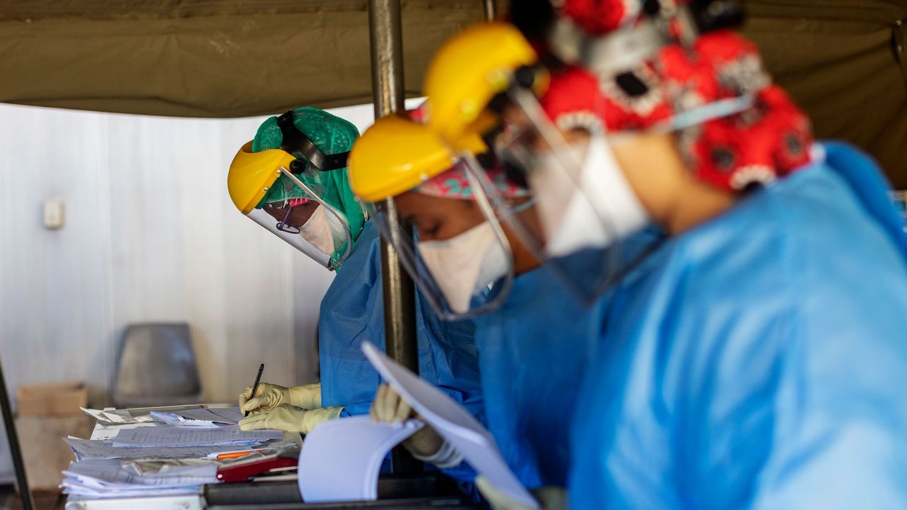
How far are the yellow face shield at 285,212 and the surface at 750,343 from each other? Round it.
~1.1 m
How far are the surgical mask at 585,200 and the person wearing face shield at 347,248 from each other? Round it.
~0.9 m
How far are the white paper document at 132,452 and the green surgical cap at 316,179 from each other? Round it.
~0.5 m
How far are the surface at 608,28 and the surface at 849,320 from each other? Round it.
~0.4 m
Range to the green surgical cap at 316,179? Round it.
~2.3 m
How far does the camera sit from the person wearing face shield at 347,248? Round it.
~2.3 m
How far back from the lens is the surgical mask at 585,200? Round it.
~1.4 m
